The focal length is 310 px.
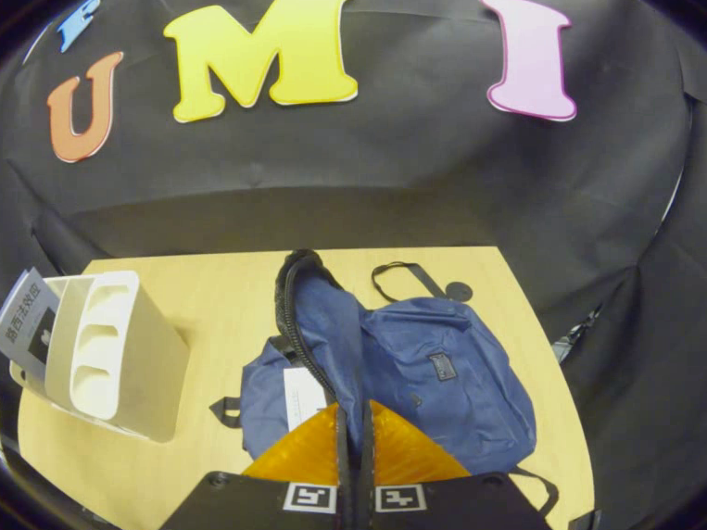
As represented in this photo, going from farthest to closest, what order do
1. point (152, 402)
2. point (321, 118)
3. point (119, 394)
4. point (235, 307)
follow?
1. point (235, 307)
2. point (321, 118)
3. point (152, 402)
4. point (119, 394)

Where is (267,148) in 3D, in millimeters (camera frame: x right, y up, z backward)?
(-161, 255, -529)

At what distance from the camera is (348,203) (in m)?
0.604

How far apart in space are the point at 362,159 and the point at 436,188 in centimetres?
15.7

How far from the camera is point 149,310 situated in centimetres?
37.1

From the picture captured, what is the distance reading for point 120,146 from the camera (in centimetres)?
49.2

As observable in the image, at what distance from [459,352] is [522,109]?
47.5 centimetres

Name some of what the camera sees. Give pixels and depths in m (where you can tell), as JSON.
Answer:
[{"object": "white book", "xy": [303, 395]}, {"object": "bookshelf", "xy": [113, 353]}, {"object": "blue schoolbag", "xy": [441, 368], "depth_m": 0.407}]

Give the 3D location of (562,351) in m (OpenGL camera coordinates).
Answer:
(0.948, -0.409, -1.086)

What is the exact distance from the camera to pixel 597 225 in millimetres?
547

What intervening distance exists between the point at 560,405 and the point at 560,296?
477mm

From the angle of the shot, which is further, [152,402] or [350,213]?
[350,213]

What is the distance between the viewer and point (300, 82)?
44.1 centimetres

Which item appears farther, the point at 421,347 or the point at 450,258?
the point at 450,258

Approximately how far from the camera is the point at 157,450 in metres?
0.318

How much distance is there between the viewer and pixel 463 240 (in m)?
0.693

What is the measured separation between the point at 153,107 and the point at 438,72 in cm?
55.5

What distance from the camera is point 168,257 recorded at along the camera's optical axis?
2.372 ft
